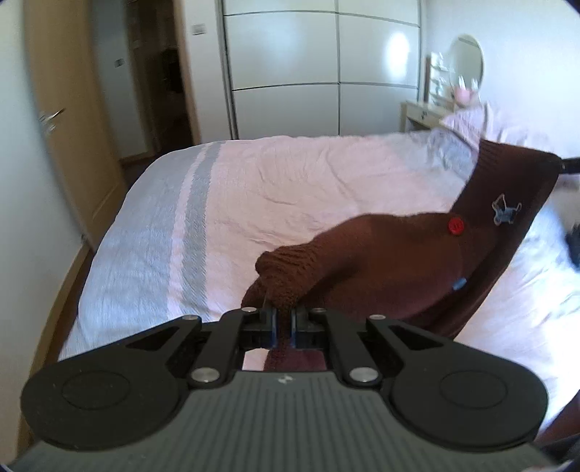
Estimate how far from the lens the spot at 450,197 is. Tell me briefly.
0.86 meters, roughly.

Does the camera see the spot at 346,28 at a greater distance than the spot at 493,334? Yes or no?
Yes.

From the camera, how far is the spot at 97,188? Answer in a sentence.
The spot at 97,188 sits about 1.71 meters away.

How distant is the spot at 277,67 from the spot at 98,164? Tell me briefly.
About 1.59 meters.

